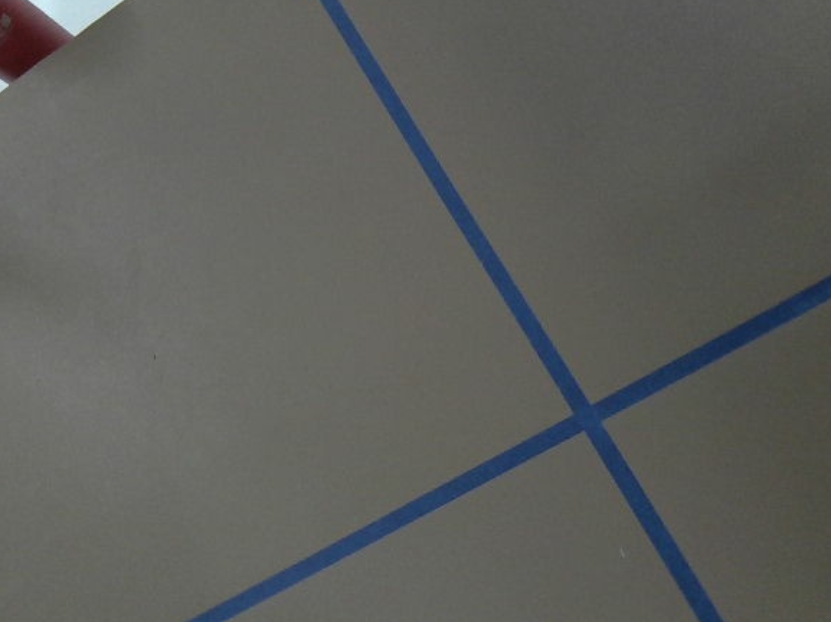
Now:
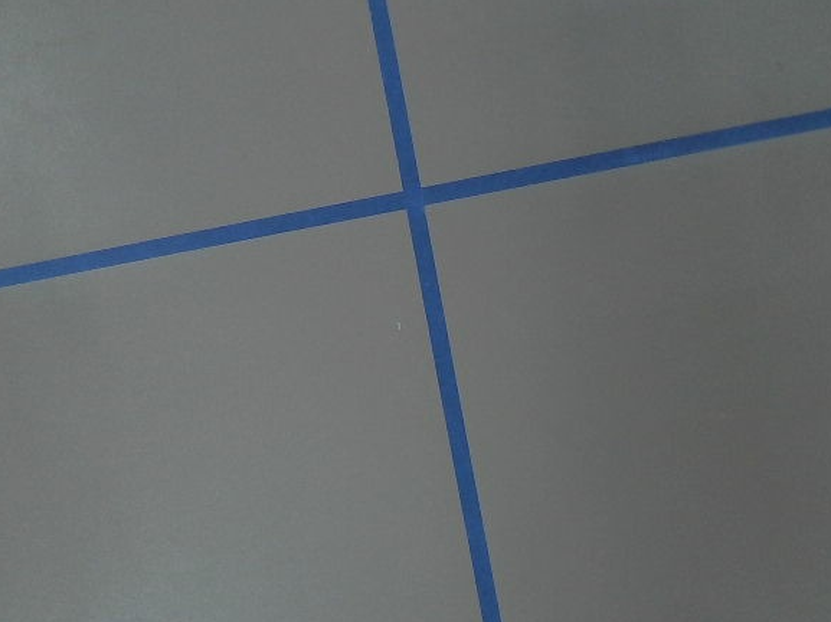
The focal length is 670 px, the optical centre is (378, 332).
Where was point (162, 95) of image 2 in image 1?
[319, 398]
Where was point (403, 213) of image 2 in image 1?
[583, 436]
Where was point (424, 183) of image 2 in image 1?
[592, 400]
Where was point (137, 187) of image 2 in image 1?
[322, 489]
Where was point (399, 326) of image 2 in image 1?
[622, 553]
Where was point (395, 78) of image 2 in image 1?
[526, 310]
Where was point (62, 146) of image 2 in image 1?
[246, 471]
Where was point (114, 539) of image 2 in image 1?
out of view
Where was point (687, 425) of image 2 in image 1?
out of view
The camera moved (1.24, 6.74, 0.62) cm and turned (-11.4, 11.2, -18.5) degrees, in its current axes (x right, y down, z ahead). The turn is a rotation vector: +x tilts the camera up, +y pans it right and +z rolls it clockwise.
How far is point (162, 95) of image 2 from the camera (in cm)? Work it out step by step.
Match in image 1: (319, 398)
Lens distortion: small
Without the rotation = (319, 398) rotated by (11.4, -11.2, 18.5) degrees = (187, 221)
Parallax in y = 221 - 95 = 126 px
Pixels from centre = 221 - 332 = -111 px
Depth = (focal length * move down - pixels from centre * move ahead) / parallax = (670 * 6.74 - (-111) * 0.62) / 126 = (4515.8 - (-68.82)) / 126 = 4584.62 / 126 = 36.4 cm
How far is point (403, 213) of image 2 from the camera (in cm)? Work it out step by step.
Match in image 1: (583, 436)
Lens distortion: small
Without the rotation = (583, 436) rotated by (11.4, -11.2, 18.5) degrees = (426, 338)
Parallax in y = 338 - 213 = 125 px
Pixels from centre = 338 - 332 = 6 px
Depth = (focal length * move down - pixels from centre * move ahead) / parallax = (670 * 6.74 - 6 * 0.62) / 125 = (4515.8 - 3.72) / 125 = 4512.08 / 125 = 36.1 cm
